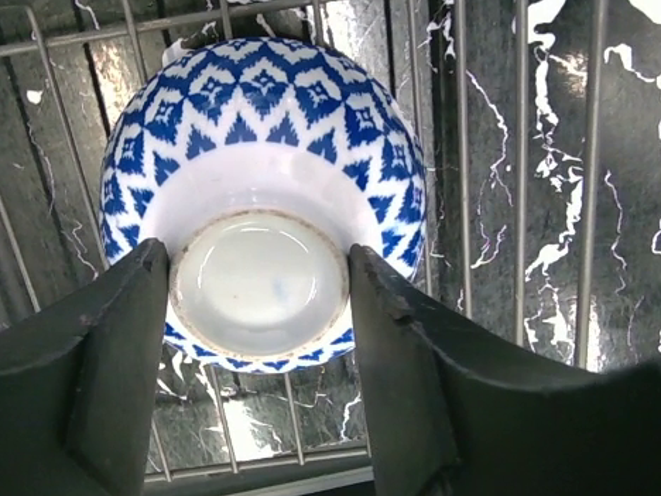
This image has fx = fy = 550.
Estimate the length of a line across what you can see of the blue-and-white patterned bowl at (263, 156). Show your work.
Real size ≈ 9.7 cm
Edges: (100, 205), (424, 205)
Size in pixels = 424 − 100 = 324 px
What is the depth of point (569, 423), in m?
0.044
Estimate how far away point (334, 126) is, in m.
0.150
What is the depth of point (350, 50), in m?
0.204
